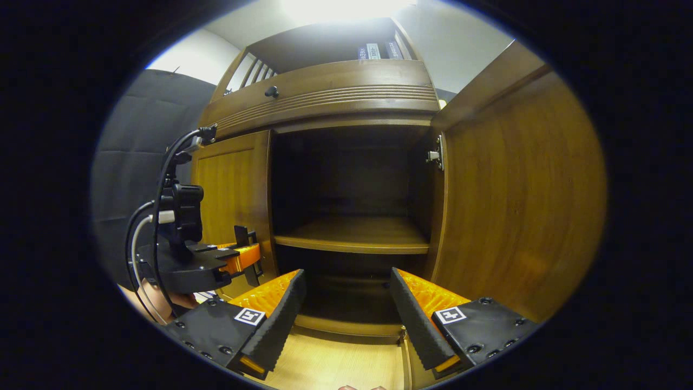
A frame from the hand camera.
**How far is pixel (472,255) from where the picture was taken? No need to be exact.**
0.13 meters

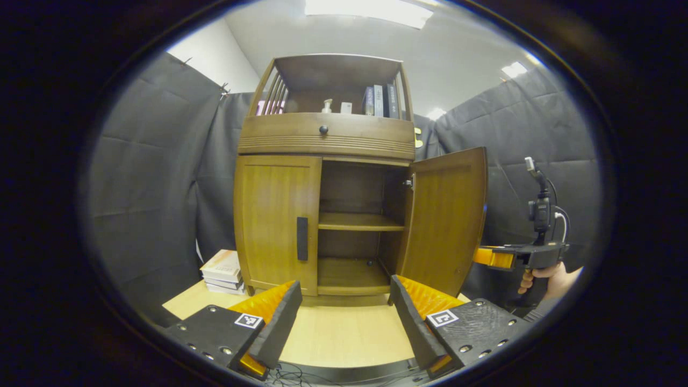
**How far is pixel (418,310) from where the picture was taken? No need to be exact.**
0.08 meters

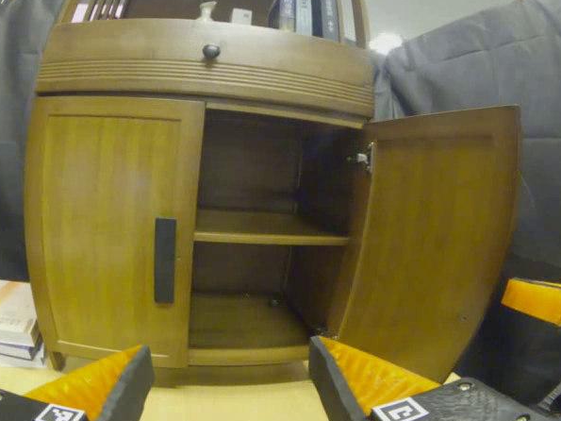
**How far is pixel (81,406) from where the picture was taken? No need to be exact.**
0.06 meters

